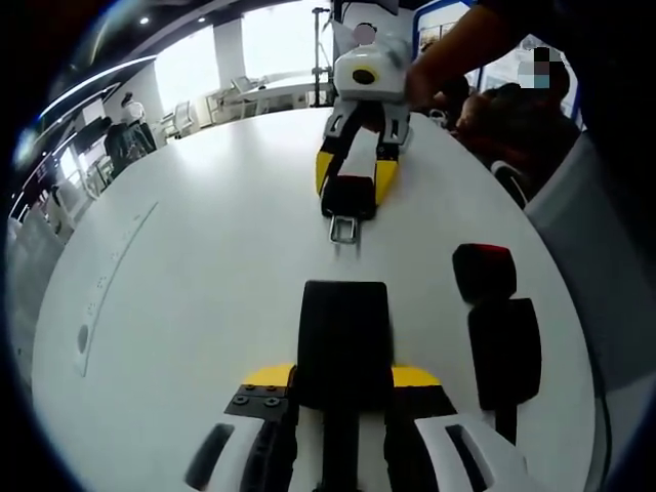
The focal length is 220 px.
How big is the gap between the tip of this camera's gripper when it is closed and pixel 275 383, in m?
0.046

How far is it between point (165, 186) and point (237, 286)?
12.32 inches

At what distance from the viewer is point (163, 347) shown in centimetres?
12.5

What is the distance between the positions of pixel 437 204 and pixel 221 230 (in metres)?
0.238

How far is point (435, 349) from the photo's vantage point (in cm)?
13.0

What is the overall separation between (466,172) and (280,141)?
12.86 inches

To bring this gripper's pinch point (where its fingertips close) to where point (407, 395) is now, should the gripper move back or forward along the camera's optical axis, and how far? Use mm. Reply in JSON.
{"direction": "back", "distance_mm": 42}

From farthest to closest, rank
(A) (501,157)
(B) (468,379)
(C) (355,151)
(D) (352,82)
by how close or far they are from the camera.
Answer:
(A) (501,157) > (C) (355,151) > (D) (352,82) > (B) (468,379)

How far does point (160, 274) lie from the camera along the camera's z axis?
6.67 inches

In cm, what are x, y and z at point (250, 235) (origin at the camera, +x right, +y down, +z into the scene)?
(-8.6, -2.5, 19.7)

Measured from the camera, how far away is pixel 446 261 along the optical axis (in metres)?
0.174

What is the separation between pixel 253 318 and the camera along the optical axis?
0.479 feet

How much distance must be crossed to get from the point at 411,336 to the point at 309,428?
90 mm

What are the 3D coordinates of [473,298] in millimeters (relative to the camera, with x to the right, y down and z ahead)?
(101, 28, 140)

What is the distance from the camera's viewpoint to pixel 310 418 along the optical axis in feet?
0.343

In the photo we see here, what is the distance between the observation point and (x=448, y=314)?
14.5cm

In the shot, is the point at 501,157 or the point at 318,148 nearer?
the point at 318,148

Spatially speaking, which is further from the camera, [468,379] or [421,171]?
[421,171]

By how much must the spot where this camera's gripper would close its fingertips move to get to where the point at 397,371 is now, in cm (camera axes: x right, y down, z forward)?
(2.5, -0.4, -2.1)

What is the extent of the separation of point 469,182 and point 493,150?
2.010 feet

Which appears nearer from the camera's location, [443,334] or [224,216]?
[443,334]

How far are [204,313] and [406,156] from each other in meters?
0.332

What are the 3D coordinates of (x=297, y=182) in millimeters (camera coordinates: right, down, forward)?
(-51, -96, 249)

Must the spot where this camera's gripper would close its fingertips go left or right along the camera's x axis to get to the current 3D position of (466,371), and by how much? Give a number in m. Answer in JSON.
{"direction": "right", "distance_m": 0.084}

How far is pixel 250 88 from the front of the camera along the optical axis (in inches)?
69.78

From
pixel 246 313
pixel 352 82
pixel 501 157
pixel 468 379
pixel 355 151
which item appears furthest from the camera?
pixel 501 157

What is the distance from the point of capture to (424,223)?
20.3 cm
